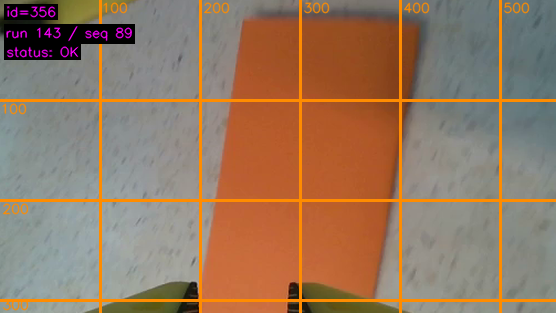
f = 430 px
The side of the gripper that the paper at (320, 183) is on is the right.
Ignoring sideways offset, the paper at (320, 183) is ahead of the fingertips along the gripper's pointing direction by 12.1 cm.
